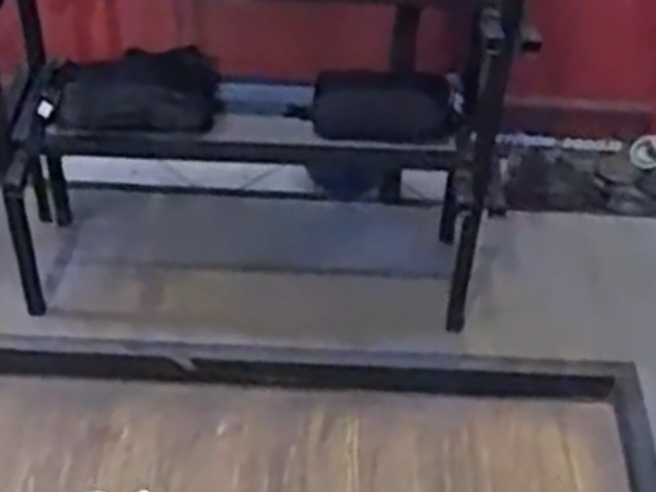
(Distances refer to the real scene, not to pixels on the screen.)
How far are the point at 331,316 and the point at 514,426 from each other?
43.5 centimetres

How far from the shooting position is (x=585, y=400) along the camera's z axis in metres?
1.987

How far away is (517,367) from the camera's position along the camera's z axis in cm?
206.4

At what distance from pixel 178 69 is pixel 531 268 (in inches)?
32.64

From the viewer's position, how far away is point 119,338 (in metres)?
2.141

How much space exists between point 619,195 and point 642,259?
6.55 inches

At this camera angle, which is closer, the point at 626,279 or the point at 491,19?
the point at 491,19

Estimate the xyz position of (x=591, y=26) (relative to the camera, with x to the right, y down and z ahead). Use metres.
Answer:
(0.673, -0.555, 2.705)

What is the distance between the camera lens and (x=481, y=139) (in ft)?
5.825

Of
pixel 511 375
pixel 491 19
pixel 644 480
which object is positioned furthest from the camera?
pixel 511 375

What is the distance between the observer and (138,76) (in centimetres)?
187.6

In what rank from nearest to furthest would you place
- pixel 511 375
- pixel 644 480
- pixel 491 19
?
pixel 491 19
pixel 644 480
pixel 511 375

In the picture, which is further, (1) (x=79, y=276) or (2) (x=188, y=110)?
(1) (x=79, y=276)

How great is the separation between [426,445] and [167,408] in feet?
1.624

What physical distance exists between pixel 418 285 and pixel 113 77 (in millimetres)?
732

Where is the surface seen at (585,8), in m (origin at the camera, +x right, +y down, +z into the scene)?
(0.653, -0.598, 2.695)

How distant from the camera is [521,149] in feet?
7.641

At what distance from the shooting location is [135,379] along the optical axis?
2057mm

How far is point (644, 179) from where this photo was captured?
236.3 cm

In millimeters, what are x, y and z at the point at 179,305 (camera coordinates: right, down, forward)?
(-304, 124, 2193)

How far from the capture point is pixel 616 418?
1944 mm

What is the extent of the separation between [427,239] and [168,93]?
0.622 meters
